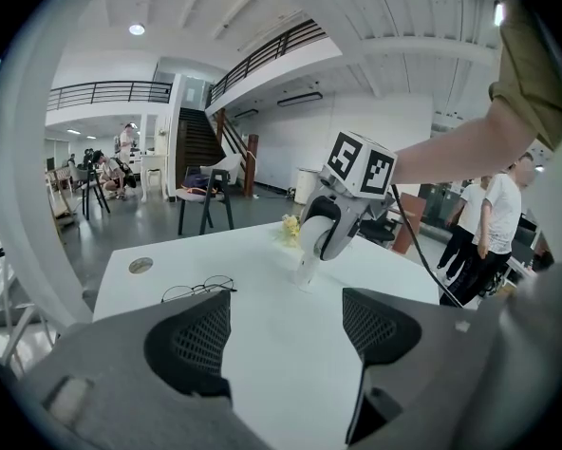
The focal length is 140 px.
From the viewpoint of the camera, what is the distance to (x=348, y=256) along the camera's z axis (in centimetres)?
41.3

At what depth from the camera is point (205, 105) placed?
13.732ft

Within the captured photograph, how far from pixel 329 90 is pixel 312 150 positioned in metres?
1.420

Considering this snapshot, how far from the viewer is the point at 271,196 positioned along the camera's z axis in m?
3.302

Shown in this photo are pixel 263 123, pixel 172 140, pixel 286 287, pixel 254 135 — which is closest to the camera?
pixel 286 287

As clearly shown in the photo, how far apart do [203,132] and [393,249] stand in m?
5.616

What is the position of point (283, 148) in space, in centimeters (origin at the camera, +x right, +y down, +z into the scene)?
(5.9, -211.6, 366.3)

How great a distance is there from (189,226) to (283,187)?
2976 mm

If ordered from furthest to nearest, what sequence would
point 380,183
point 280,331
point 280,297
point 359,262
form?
point 359,262 → point 280,297 → point 280,331 → point 380,183

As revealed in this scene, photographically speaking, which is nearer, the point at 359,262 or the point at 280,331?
the point at 280,331

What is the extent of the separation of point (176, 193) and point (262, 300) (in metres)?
1.133

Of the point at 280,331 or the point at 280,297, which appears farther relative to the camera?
the point at 280,297

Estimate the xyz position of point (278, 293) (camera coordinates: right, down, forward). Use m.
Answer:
(-0.005, 0.131, 0.258)

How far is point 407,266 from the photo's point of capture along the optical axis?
0.385 meters

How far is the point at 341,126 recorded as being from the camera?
2495 mm

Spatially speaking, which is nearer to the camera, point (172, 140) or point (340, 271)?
point (340, 271)

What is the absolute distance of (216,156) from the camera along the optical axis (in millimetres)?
3390

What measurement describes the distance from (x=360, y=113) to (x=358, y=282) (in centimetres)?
327.0

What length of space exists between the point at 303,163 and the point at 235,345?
3.667 metres

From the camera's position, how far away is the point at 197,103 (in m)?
4.221

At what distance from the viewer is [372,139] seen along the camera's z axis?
216.1 centimetres

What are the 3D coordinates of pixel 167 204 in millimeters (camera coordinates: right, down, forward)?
(-1796, -311, 1920)

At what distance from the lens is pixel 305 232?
242 mm
